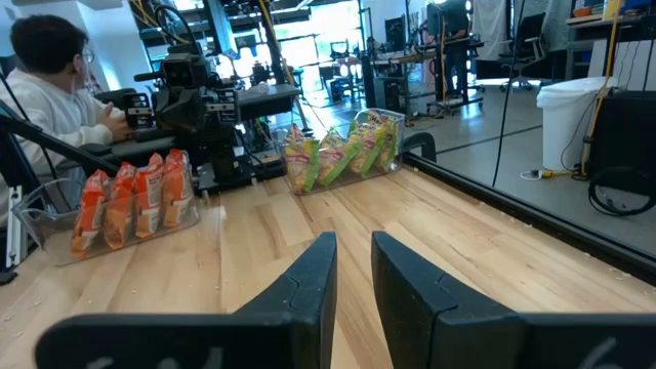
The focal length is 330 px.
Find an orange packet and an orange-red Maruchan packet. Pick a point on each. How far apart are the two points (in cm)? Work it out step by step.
Orange packet: at (149, 174), depth: about 55.5 cm
Orange-red Maruchan packet: at (94, 191), depth: about 53.1 cm
Gap across the image: about 8.1 cm
Depth gap = 55.5 - 53.1 = 2.4 cm
Straight-line distance = sqrt(gap across the image^2 + depth gap^2) = sqrt(8.1^2 + 2.4^2) = 8.4 cm
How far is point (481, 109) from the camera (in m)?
4.883
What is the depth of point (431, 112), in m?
4.876
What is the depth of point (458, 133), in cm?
394.0
